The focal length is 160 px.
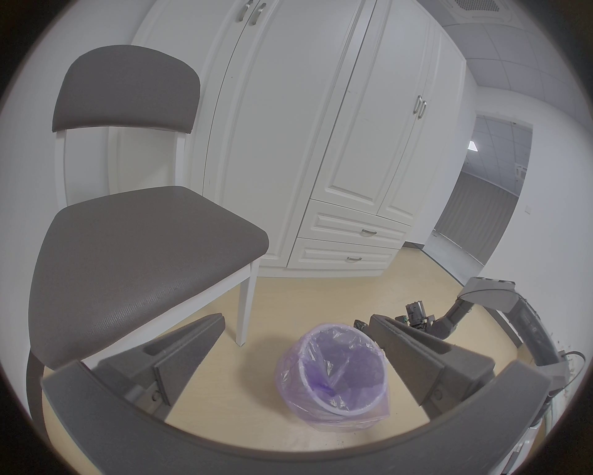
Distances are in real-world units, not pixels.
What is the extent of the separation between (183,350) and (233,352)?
21.14 inches

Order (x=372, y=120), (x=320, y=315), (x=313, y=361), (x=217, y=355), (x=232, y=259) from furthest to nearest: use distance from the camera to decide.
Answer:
(x=320, y=315), (x=372, y=120), (x=217, y=355), (x=313, y=361), (x=232, y=259)

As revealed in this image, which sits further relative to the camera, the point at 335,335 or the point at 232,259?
the point at 335,335

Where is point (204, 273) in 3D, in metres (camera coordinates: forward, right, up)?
(0.175, -0.111, -0.043)

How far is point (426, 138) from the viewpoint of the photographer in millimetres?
610

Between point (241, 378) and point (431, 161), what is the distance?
1.326m

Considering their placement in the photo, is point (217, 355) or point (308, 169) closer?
point (217, 355)

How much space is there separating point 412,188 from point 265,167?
80.2 cm

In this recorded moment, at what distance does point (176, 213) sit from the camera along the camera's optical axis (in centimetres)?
25.7

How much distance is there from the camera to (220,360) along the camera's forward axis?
0.403 metres

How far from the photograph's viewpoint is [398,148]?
608 mm

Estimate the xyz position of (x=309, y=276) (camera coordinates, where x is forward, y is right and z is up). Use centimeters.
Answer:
(89.9, 7.6, -22.0)

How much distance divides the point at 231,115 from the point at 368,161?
55.4 cm

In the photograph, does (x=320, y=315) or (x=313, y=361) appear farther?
(x=320, y=315)

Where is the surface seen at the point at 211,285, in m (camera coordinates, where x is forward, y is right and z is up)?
(0.182, -0.107, -0.059)

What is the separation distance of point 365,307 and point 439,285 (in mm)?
1263

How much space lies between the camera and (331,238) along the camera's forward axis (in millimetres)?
774

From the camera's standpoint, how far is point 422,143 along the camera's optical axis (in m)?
0.622

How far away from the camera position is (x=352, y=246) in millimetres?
847

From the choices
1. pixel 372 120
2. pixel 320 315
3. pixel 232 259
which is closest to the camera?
pixel 232 259

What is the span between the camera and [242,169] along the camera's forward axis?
0.503 meters

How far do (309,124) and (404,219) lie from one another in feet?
2.561

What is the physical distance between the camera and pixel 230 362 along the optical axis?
40.9 centimetres
